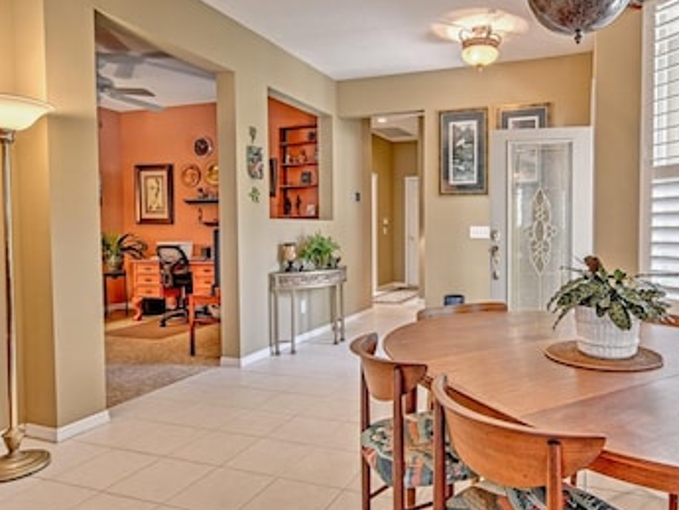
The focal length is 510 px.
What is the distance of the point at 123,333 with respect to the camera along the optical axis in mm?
6092

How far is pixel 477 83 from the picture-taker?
17.0 feet

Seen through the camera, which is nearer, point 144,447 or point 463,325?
point 463,325

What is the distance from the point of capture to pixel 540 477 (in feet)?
3.13

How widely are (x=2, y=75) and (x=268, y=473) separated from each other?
8.31ft

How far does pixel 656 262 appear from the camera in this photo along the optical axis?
253cm

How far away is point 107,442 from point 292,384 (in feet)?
4.17

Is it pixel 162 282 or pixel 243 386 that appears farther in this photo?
pixel 162 282

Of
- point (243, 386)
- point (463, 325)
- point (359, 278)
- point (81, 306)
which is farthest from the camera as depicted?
point (359, 278)

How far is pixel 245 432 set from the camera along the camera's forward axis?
10.2 feet

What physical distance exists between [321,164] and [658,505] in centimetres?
473

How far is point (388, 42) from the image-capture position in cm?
461

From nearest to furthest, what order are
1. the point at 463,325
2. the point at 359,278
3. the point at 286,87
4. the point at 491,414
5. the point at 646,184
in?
the point at 491,414
the point at 463,325
the point at 646,184
the point at 286,87
the point at 359,278

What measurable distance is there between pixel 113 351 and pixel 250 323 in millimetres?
1495

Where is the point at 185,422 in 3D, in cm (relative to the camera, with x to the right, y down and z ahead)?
(-89, 101, 334)

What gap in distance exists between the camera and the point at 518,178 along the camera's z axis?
425 cm

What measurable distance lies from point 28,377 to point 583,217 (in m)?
4.00

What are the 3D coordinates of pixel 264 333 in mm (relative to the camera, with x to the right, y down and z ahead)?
(-616, 703, 4799)

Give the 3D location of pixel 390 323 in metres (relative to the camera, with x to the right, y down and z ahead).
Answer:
(0.66, 0.82, 6.11)

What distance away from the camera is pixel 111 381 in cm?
428

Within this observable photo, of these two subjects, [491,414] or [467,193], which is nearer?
[491,414]

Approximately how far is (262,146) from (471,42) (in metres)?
2.00

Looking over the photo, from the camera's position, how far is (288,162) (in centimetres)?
647
